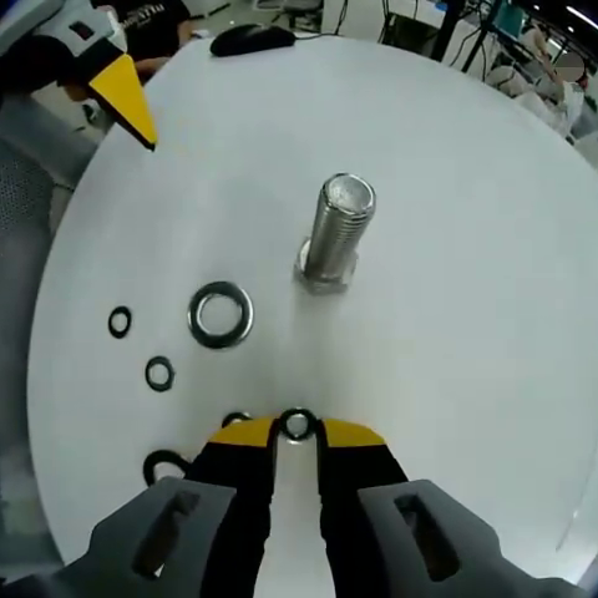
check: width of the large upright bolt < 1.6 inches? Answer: yes
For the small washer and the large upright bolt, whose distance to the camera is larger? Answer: The small washer.
